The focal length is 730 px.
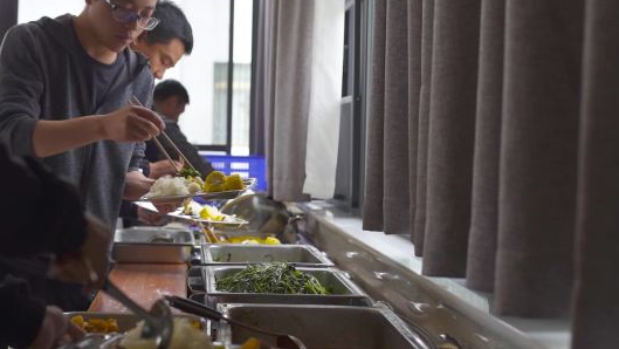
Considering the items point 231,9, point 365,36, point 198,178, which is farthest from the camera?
point 231,9

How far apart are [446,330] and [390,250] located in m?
0.65

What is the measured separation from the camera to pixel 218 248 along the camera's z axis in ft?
9.02

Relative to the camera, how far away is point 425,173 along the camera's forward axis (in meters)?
1.37

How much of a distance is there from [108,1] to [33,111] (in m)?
0.39

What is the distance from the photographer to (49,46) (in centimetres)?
208

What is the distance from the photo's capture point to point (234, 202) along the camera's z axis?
10.4 ft

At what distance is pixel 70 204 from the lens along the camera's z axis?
89 centimetres

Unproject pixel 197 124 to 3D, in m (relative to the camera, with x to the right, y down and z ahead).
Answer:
(-0.94, -0.41, 6.06)

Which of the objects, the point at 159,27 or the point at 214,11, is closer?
the point at 159,27

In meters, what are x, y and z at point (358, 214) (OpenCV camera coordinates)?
(0.22, 0.18, 3.31)

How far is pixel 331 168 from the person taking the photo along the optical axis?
2.87m

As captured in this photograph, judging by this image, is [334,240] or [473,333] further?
[334,240]

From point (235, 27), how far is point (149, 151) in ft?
8.35

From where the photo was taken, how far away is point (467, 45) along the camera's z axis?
118 cm

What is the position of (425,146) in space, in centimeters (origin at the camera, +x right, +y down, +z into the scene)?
(22, -5, 137)

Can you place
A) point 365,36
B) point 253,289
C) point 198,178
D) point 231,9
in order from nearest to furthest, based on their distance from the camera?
point 253,289 → point 198,178 → point 365,36 → point 231,9

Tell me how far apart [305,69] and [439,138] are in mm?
1662

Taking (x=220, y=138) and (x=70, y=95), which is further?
(x=220, y=138)

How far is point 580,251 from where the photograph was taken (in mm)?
713

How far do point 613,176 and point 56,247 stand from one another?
0.63m

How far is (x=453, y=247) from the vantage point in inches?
46.7

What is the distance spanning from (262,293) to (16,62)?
93 cm
